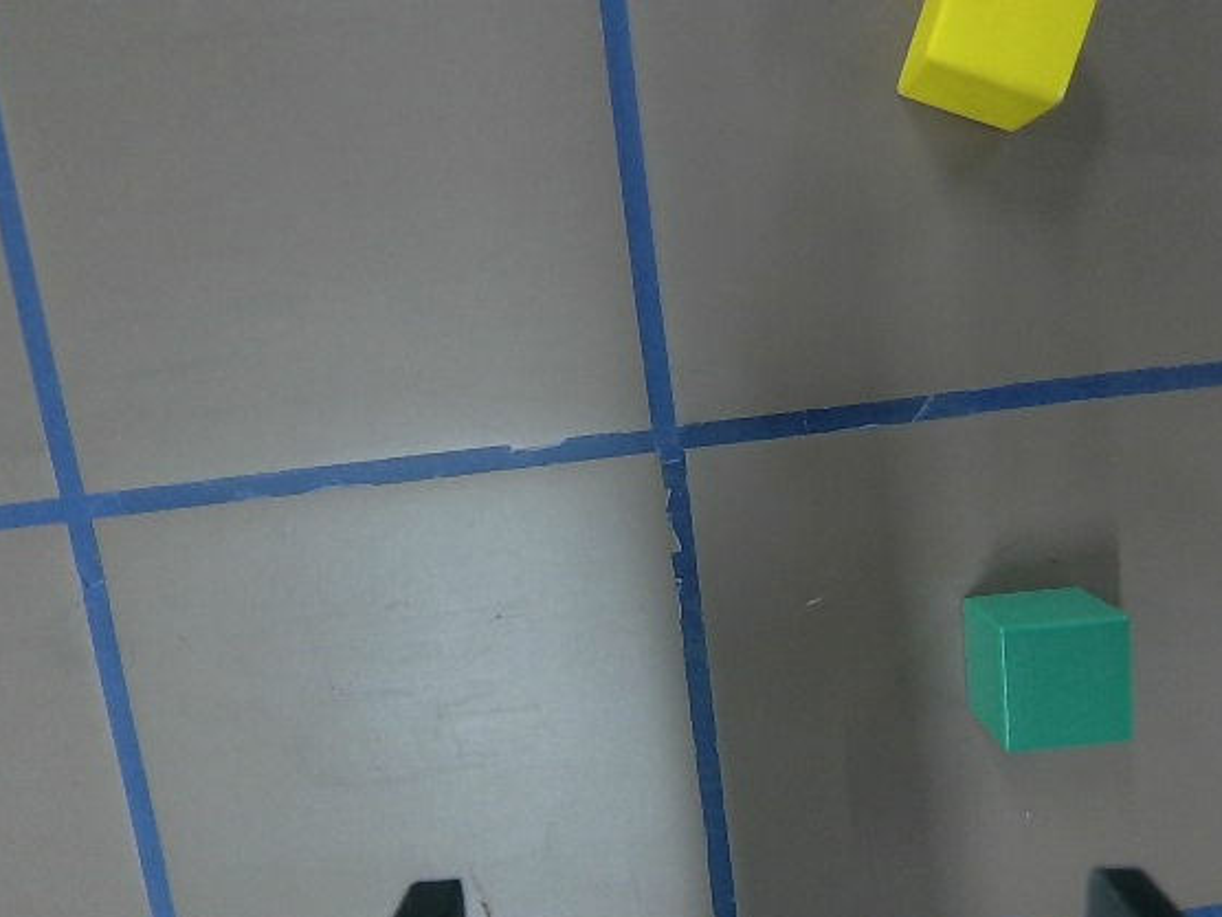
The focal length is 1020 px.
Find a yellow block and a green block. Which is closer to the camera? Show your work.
Yellow block: at (992, 58), depth ≈ 34.1 cm
Green block: at (1047, 669), depth ≈ 37.8 cm
Compare the depths: 34.1 < 37.8
Closer: yellow block
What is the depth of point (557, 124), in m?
0.389
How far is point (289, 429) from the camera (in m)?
0.407
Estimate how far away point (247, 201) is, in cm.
39.1
